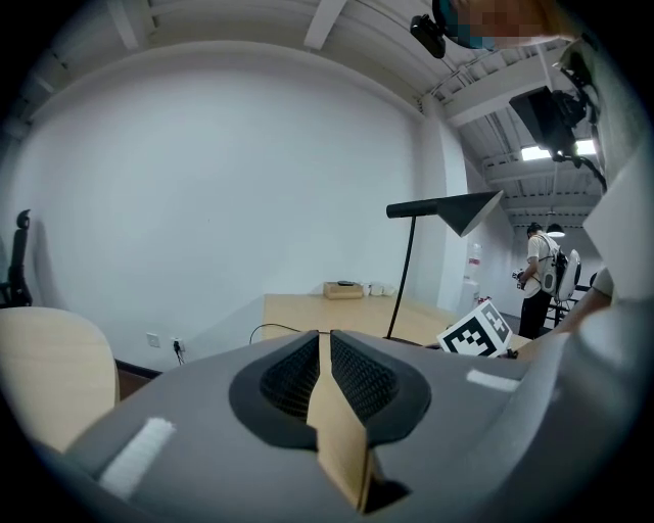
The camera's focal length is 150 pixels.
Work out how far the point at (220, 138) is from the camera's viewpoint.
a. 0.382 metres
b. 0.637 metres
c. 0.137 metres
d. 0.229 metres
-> b
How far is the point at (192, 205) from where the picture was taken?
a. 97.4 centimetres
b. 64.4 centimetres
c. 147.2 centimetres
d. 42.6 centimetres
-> b
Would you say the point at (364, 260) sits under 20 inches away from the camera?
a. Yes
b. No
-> b
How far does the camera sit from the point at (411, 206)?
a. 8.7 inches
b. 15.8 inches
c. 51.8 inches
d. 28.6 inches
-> b
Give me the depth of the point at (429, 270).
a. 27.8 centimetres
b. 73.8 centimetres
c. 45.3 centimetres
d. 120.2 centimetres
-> d
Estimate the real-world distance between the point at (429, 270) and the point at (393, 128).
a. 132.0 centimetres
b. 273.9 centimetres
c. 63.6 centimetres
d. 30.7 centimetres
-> a
